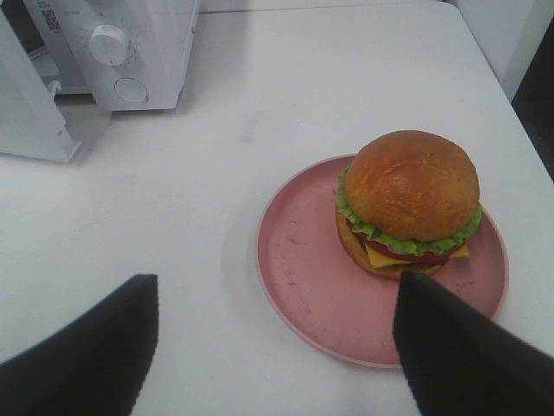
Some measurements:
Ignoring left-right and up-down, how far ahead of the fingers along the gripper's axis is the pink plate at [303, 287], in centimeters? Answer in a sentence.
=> Looking down the gripper's axis, the fingertips are behind the pink plate at [303, 287] by 22.2 cm.
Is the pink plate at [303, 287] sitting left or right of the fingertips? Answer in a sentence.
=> The lateral correction needed for the pink plate at [303, 287] is to the right.
